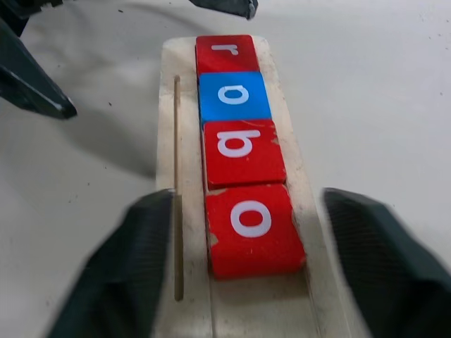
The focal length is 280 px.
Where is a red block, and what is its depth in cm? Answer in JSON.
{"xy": [254, 237], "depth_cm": 9.0}
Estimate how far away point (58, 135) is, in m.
0.127
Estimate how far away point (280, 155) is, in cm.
11.0
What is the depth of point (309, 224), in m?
0.101
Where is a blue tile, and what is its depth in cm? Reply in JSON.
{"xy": [230, 96], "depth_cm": 12.7}
